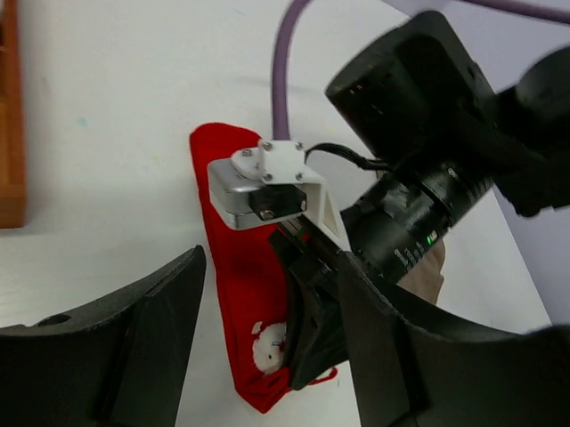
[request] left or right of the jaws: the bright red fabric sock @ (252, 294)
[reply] left
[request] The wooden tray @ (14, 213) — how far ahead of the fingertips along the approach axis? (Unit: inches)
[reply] ~1.5 inches
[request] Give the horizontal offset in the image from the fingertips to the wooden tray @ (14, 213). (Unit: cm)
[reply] 14.1 centimetres to the left
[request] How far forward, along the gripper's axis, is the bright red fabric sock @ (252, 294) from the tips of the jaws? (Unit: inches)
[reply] ~1.8 inches
